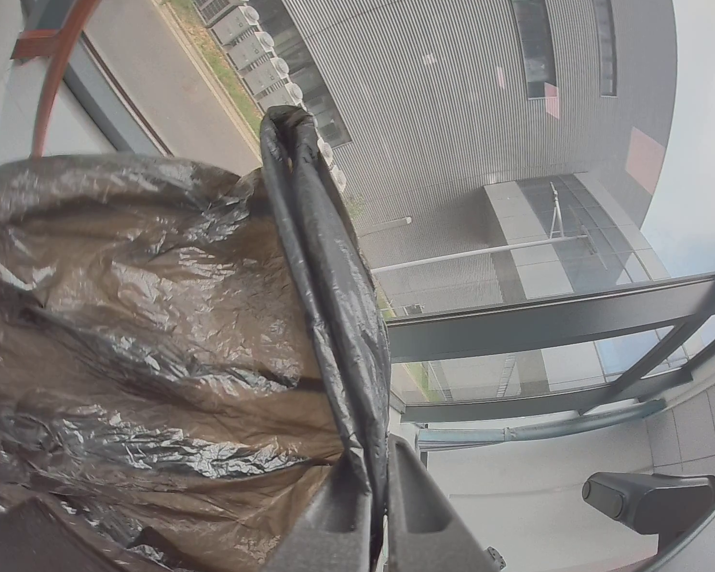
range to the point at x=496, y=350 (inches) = 31.7
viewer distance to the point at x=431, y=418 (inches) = 80.9
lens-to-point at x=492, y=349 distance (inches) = 31.6
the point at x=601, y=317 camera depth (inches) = 26.5
